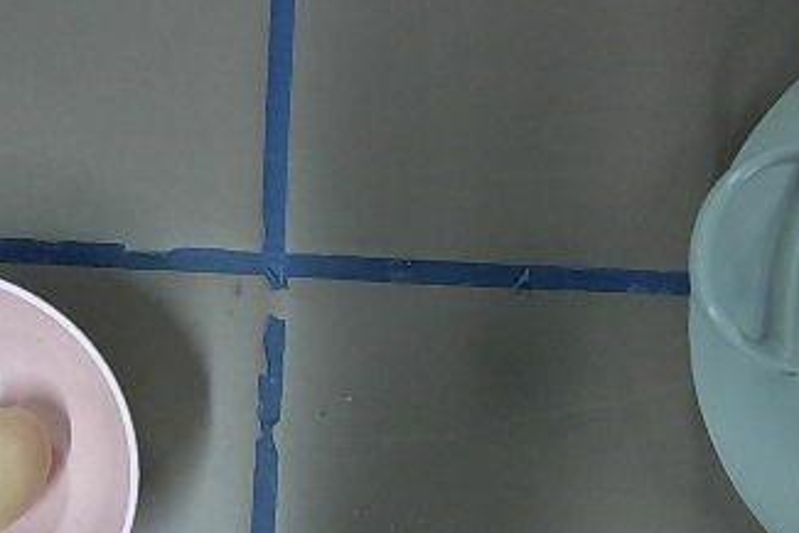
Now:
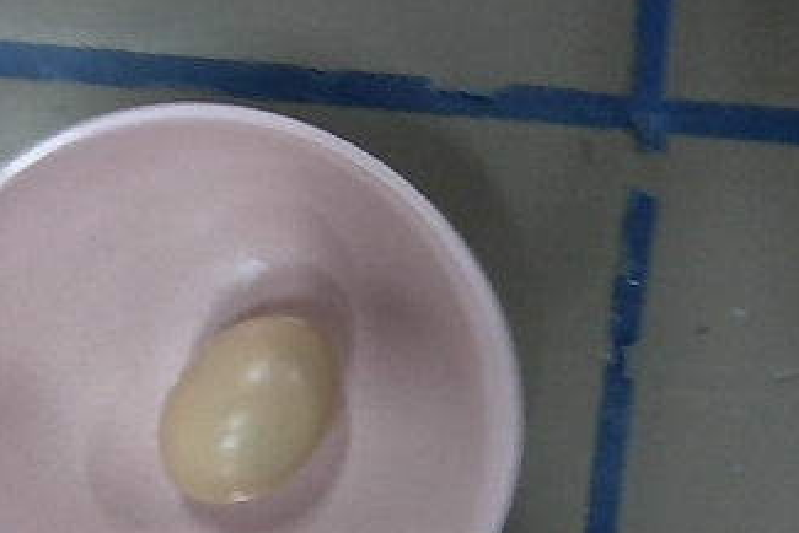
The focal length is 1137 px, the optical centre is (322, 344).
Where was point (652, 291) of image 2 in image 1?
[283, 387]
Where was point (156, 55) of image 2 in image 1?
out of view
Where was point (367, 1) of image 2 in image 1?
[74, 196]
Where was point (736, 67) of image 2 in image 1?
[326, 233]
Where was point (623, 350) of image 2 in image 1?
[269, 428]
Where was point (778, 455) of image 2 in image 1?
[384, 503]
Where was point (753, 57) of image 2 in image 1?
[337, 227]
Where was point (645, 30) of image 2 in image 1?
[262, 211]
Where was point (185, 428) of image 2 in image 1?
out of view
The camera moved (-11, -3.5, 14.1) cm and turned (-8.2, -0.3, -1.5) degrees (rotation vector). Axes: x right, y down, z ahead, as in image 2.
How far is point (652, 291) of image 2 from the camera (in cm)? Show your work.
In image 1: (283, 387)
Lens distortion: small
Without the rotation = (283, 387) rotated by (8.2, 0.3, 1.5) degrees = (290, 223)
Disparity in x = 290 − 652 = -362 px
Pixels from centre = 290 − 322 = -32 px
Depth = (focal length × move right − pixels from centre × move ahead) / disparity = (1137 × (-11) − (-32) × 14.1) / (-362) = (-12507 − (-451.2)) / (-362) = -12055.8 / (-362) = 33.3 cm
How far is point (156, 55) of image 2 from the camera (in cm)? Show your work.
In image 1: out of view, so can't triangulate
Depth by eye ≈ 31.7 cm
